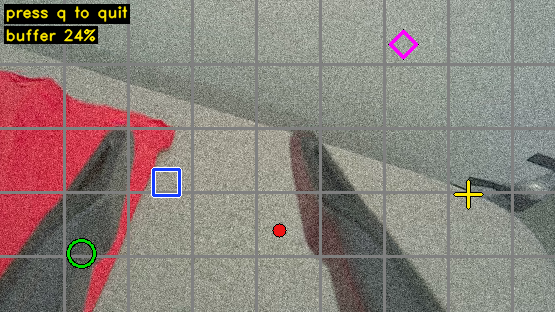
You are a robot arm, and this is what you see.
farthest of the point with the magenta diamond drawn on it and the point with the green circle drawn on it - The point with the magenta diamond drawn on it
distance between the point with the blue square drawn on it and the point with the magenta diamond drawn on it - 31.0 centimetres
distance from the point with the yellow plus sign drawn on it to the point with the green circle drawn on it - 43.6 centimetres
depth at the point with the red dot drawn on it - 33.3 centimetres
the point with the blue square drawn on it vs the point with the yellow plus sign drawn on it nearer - The point with the blue square drawn on it
